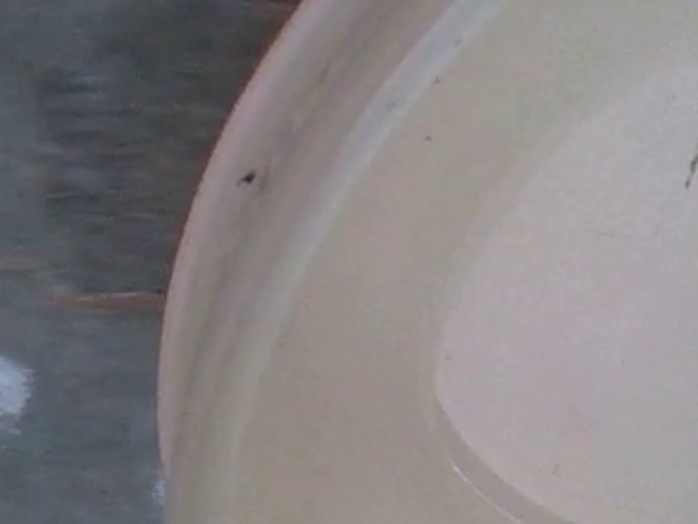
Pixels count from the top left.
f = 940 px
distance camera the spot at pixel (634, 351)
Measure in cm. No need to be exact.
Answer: 14
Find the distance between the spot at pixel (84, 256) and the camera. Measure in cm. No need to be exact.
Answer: 13
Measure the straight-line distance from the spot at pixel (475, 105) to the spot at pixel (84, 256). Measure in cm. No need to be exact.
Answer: 6
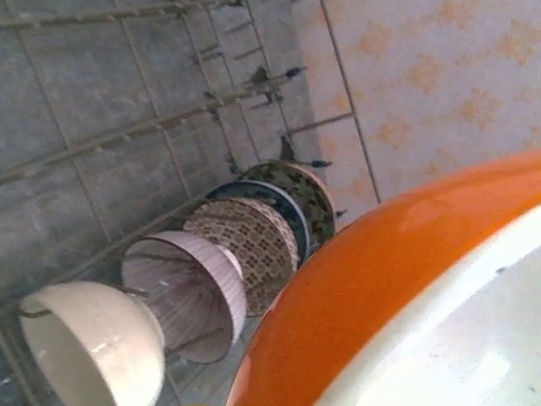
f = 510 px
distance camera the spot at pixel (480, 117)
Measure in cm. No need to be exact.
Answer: 74
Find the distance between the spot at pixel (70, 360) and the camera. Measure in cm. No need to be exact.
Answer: 37
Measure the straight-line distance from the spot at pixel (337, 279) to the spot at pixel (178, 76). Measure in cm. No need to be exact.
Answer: 53
